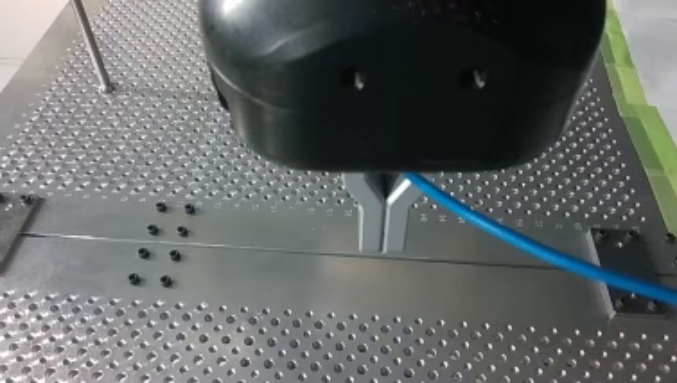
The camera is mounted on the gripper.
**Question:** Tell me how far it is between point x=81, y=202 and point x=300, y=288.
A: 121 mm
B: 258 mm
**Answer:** B: 258 mm

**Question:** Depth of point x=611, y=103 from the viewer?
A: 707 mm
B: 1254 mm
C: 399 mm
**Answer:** A: 707 mm

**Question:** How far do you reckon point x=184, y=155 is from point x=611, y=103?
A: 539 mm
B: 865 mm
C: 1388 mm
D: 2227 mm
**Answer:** A: 539 mm

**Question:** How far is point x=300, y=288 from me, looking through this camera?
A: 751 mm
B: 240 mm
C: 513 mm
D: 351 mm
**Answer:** C: 513 mm

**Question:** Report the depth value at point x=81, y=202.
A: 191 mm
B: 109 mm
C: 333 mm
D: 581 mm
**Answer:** D: 581 mm

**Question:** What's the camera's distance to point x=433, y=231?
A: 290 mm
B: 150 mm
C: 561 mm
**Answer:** C: 561 mm

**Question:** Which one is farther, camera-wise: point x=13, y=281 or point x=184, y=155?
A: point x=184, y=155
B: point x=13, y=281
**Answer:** A: point x=184, y=155

